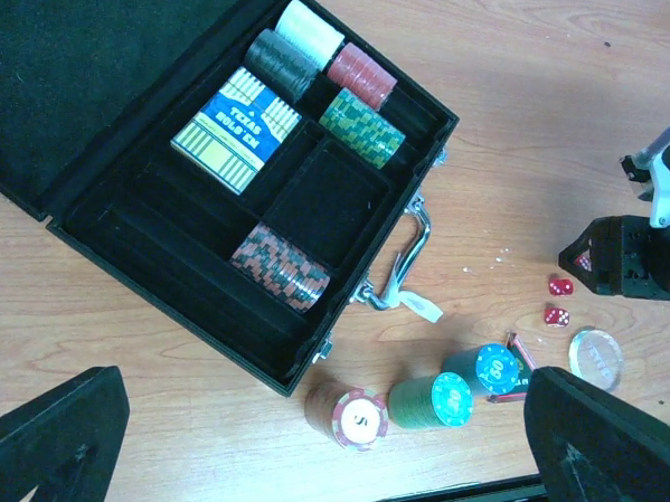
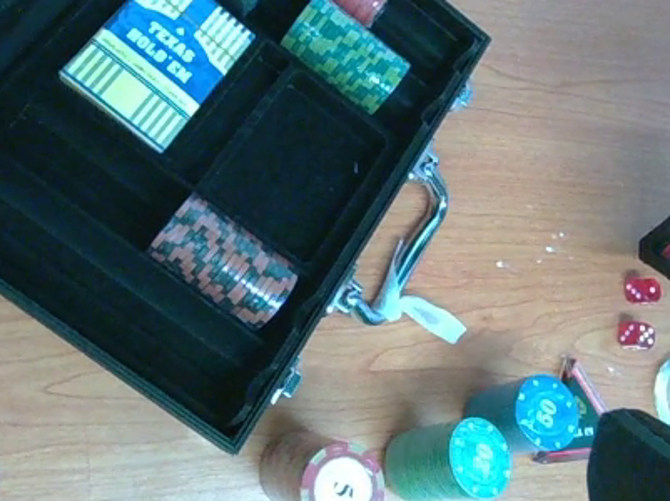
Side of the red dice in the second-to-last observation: right.
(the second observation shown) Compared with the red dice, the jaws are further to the left in the image.
